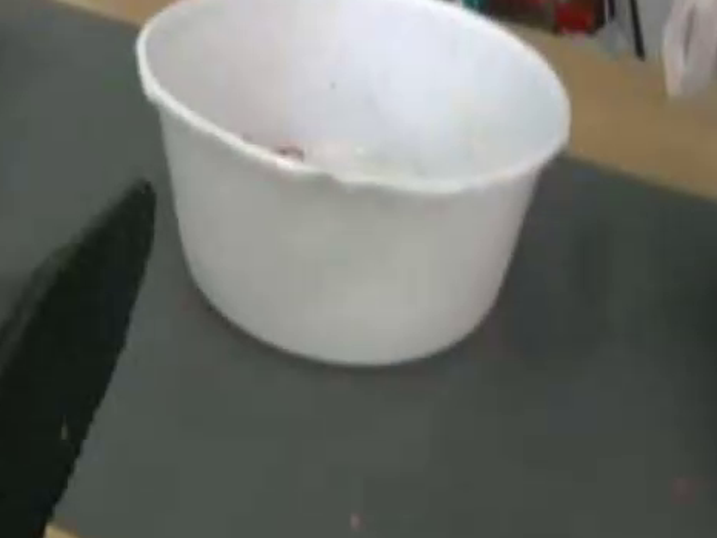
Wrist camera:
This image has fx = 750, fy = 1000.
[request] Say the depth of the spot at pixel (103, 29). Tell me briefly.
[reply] 66.4 cm.
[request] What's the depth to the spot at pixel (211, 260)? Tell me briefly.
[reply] I'd say 37.8 cm.
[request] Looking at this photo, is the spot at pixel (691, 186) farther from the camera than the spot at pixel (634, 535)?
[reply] Yes.
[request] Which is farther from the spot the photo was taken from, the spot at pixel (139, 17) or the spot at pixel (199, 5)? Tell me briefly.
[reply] The spot at pixel (139, 17) is the farther one.
